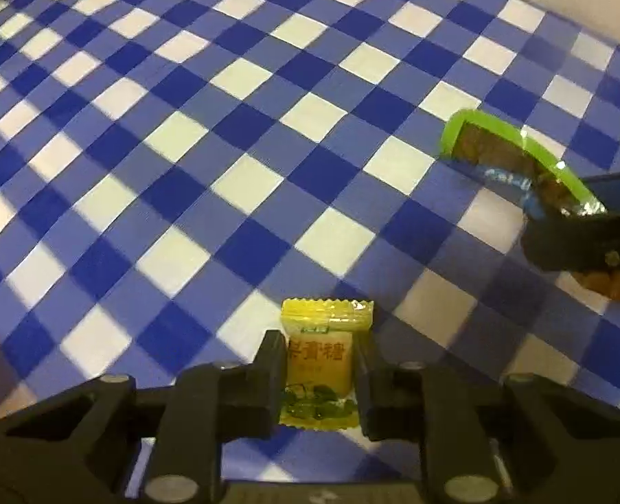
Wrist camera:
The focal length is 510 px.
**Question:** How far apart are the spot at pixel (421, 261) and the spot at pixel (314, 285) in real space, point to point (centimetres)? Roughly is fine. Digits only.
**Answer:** 5

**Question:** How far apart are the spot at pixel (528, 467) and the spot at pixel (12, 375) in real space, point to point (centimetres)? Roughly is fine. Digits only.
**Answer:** 23

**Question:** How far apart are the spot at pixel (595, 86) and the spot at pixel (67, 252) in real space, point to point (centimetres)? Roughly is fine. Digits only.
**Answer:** 33

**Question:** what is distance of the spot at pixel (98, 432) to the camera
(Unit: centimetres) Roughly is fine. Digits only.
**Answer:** 7

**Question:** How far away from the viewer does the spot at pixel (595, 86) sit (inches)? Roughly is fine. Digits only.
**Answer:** 11

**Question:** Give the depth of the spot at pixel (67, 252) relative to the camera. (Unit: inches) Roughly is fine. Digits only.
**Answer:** 10

